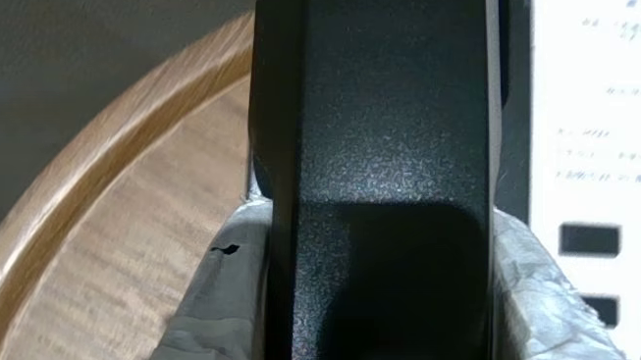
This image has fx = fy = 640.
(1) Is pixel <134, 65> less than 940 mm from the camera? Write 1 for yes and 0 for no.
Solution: 1
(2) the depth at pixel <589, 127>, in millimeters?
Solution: 157 mm
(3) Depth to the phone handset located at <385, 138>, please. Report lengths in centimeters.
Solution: 9.7 cm
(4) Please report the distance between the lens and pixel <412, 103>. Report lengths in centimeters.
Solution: 9.9 cm
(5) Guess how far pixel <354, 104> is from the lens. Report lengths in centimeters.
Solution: 9.8 cm
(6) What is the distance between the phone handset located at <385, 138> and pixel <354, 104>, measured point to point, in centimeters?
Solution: 0.7 cm
